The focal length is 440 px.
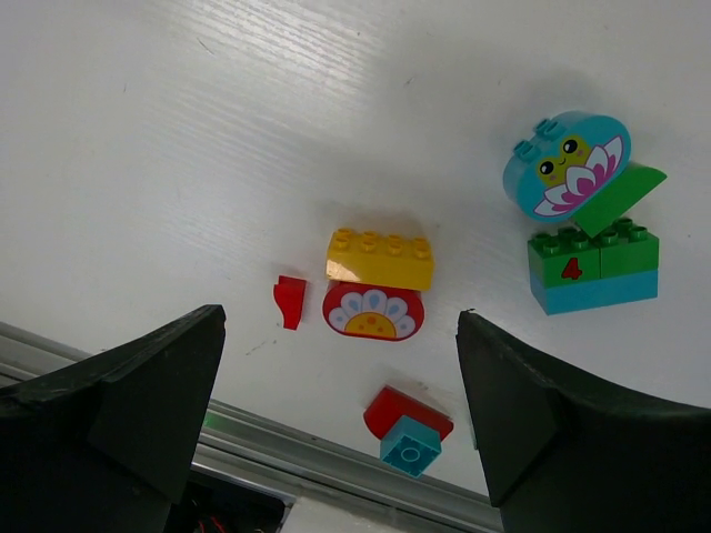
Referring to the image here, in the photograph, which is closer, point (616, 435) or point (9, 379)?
point (616, 435)

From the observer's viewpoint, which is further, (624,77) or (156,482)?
(624,77)

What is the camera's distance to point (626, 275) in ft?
0.821

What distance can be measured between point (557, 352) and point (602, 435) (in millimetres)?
273

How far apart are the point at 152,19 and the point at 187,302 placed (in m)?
0.179

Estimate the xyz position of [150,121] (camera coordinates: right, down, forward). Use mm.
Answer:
(-125, -91, 264)

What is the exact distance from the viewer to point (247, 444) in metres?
0.390

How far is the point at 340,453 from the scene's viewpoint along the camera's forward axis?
0.381 m

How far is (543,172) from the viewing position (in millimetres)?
230

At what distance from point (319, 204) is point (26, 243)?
0.696 ft

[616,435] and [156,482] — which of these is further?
[156,482]

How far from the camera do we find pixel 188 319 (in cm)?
12.8

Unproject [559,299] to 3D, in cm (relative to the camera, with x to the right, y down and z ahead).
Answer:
(12.1, 1.7, 25.9)

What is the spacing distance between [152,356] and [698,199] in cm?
30.6

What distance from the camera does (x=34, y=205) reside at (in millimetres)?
292

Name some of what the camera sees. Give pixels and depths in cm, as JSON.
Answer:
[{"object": "aluminium rail", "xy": [312, 455], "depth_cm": 38.7}, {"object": "green-and-teal brick", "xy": [591, 270], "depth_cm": 25.0}]

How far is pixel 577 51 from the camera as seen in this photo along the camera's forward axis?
0.765 ft

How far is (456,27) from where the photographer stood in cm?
23.3
